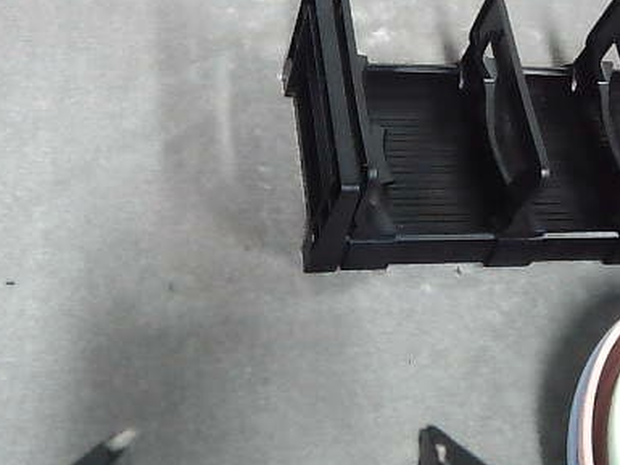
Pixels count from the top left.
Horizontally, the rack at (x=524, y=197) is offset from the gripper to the right.
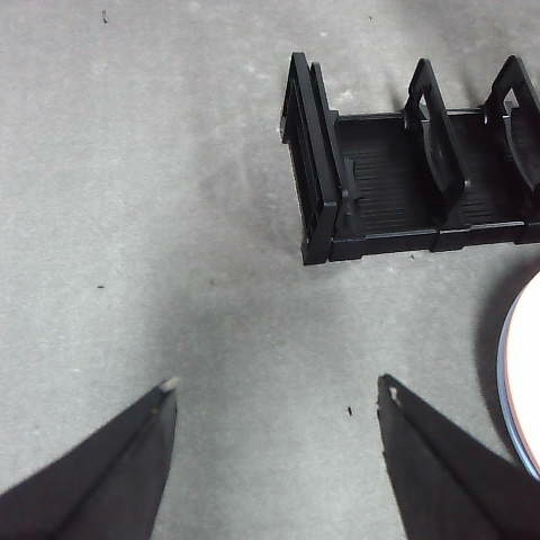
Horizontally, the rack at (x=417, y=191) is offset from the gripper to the right.
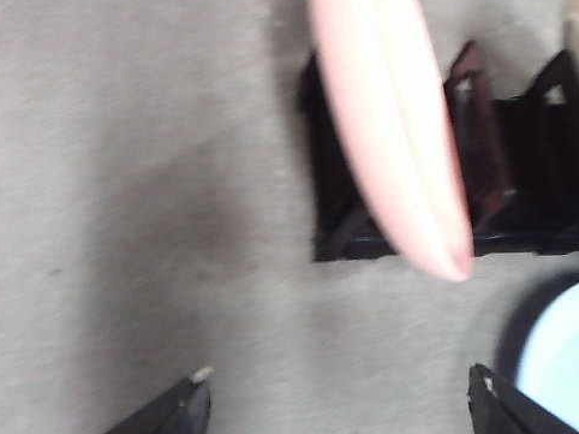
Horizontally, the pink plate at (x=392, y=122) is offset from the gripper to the right.
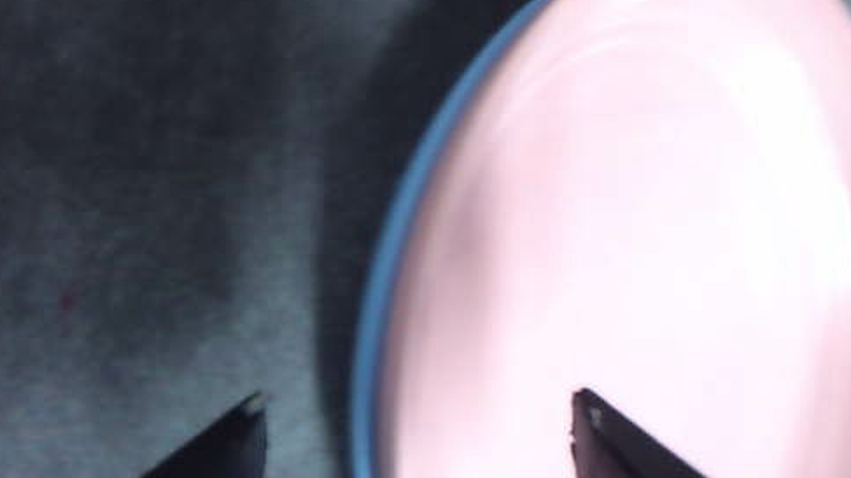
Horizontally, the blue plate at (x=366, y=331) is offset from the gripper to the left.
